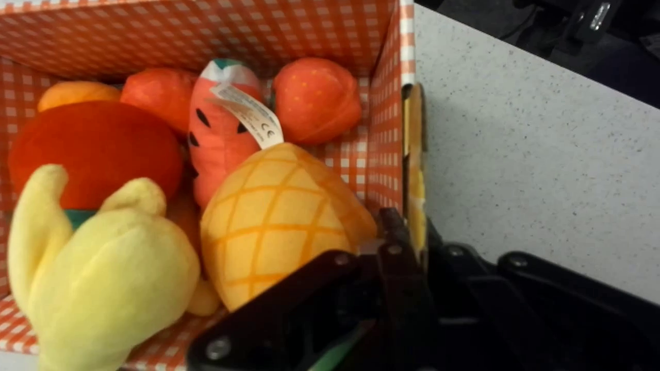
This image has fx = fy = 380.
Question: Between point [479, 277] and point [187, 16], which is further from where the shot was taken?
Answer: point [187, 16]

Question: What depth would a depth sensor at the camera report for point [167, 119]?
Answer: 233 mm

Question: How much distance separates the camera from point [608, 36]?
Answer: 270 mm

